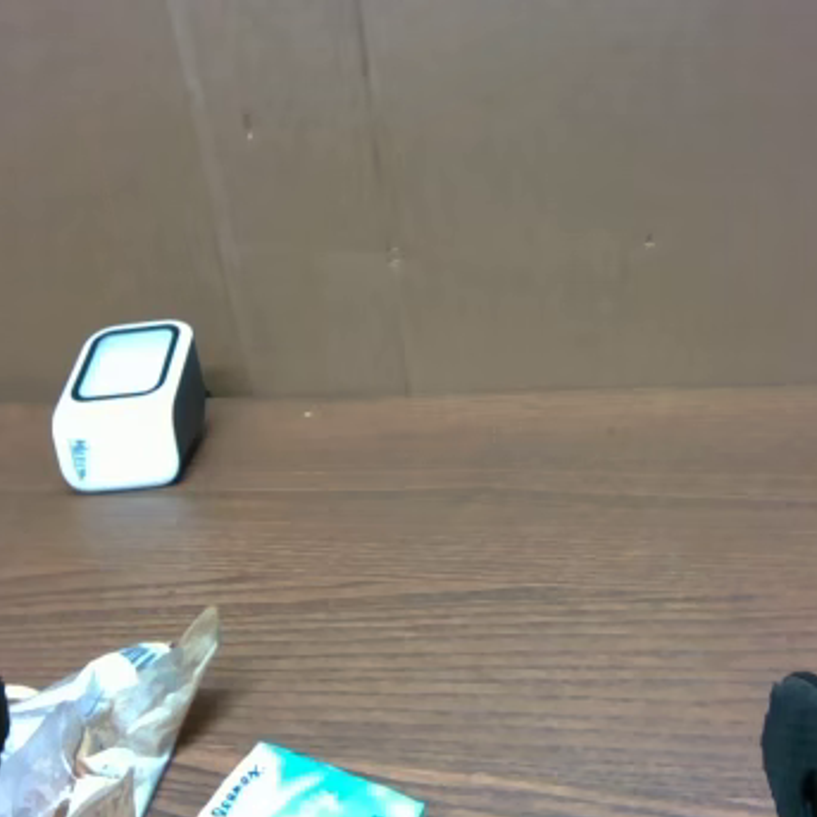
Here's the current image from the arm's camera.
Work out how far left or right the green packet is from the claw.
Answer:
left by 3.7cm
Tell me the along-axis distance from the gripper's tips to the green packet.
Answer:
11.4cm
